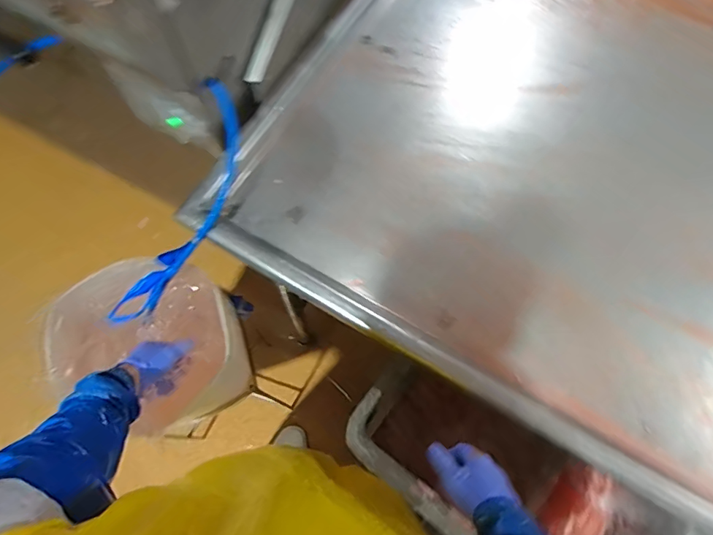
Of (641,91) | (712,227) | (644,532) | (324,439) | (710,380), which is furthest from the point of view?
(324,439)

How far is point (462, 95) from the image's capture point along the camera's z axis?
1001 millimetres

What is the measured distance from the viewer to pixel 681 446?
67.8 centimetres

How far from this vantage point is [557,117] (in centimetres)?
101.9

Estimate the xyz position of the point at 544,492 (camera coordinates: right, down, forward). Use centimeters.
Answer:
(34.0, 40.6, 88.2)

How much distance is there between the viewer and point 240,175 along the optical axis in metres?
0.854

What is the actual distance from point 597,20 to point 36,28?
1093mm

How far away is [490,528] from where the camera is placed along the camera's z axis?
54.1 centimetres

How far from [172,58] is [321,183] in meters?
0.297

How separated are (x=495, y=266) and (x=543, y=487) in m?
0.420

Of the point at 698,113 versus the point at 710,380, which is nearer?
the point at 710,380

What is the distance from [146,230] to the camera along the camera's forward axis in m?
1.799

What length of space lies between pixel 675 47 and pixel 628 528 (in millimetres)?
983

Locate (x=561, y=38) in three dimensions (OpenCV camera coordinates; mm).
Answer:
(442, -494, 1052)

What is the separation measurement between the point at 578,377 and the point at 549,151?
19.08 inches

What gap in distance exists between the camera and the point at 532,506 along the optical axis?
34.98 inches

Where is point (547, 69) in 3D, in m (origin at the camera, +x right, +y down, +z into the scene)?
(0.409, -0.423, 1.045)

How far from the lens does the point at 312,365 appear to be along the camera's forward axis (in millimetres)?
1570

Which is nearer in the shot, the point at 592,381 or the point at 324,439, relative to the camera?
the point at 592,381

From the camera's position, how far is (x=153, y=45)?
2.143ft

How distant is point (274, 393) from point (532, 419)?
95.3 cm

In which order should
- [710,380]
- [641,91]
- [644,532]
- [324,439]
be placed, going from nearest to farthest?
[710,380] → [644,532] → [641,91] → [324,439]

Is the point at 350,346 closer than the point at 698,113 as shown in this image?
No
